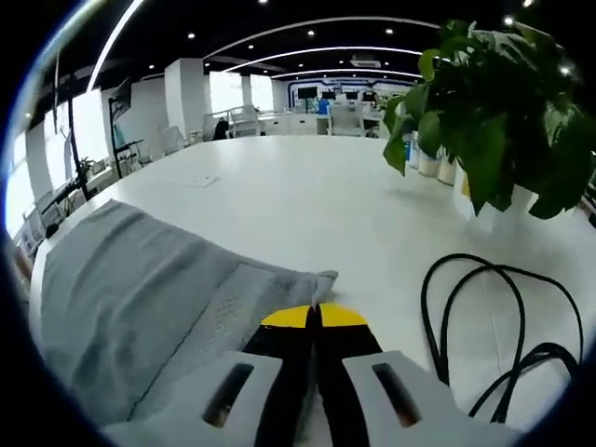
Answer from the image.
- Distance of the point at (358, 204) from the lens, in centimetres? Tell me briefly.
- From the viewpoint of this photo, the point at (358, 204) is 26.9 centimetres away.
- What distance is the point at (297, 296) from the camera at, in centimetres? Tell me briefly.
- The point at (297, 296) appears at a camera distance of 14.4 centimetres.
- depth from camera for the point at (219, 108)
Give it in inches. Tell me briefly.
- The point at (219, 108) sits 179.8 inches from the camera.
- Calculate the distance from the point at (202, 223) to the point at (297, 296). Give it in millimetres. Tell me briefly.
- The point at (202, 223) and the point at (297, 296) sit about 180 millimetres from each other.
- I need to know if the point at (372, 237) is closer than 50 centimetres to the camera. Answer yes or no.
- Yes
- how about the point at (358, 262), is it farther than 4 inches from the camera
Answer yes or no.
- Yes
